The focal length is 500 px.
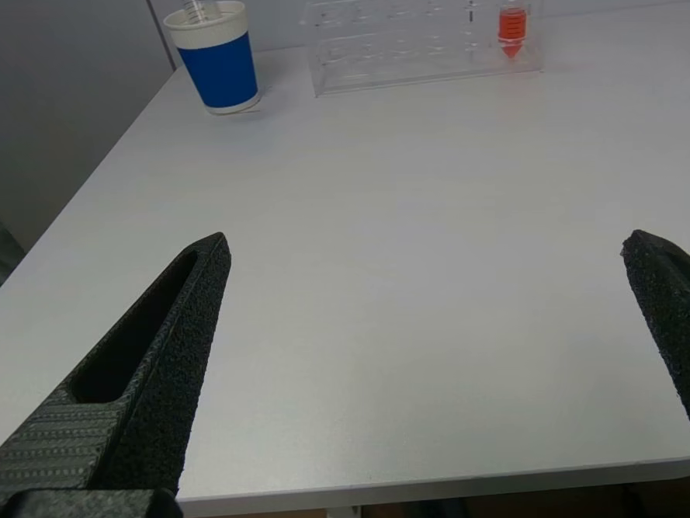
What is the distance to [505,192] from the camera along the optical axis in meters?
0.351

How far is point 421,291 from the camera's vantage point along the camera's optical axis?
11.53 inches

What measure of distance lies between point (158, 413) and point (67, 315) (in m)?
0.285

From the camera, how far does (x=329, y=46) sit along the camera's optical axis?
56.0 cm

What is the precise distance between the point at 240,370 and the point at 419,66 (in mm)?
397

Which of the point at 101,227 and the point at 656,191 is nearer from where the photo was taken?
the point at 656,191

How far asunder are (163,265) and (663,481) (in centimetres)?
31.5

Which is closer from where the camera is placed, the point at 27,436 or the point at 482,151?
the point at 27,436

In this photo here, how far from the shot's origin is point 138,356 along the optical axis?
0.091 meters

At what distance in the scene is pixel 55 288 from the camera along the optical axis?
355 millimetres

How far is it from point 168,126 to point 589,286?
1.462ft

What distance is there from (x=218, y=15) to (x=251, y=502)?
1.560ft

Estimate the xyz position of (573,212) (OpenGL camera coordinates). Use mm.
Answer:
(153, 31, -321)

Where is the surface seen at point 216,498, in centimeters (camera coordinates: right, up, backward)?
(-5.5, -10.4, -22.1)

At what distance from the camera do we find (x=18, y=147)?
88.7cm

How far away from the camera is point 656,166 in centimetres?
34.4

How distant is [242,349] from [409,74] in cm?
37.3

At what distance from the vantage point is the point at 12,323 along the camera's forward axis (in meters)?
0.336

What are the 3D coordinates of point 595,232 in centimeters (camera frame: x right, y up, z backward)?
(15.9, 1.7, -30.3)

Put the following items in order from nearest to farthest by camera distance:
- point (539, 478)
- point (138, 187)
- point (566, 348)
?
point (539, 478) → point (566, 348) → point (138, 187)

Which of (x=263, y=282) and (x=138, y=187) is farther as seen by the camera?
(x=138, y=187)

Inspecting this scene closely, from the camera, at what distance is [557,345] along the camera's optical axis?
0.808 feet

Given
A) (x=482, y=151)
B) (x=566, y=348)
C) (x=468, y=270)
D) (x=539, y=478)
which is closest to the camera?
(x=539, y=478)
